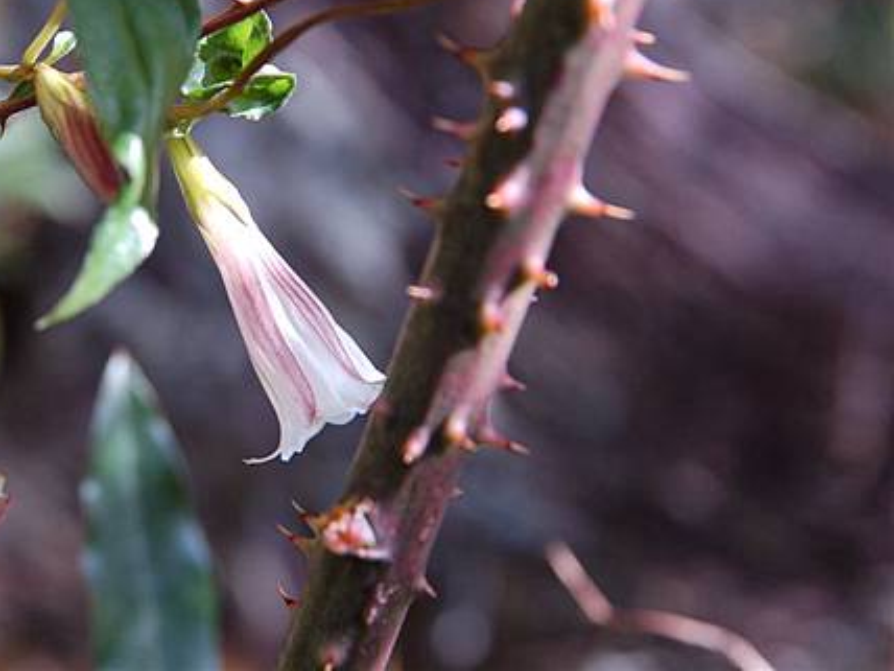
For this image, is the camera closer to the flower tube at (276,312) or not, when compared with the green leaf at (126,97)? Answer yes or no. No.
Let me check the distance from the green leaf at (126,97) to the flower tube at (276,312). About 0.039 meters.
Kindly provide the distance between pixel (408,419) and pixel (293,408). About 0.027 meters.
Please determine how far apart pixel (441,348) and pixel (544,78) are. About 0.027 meters.
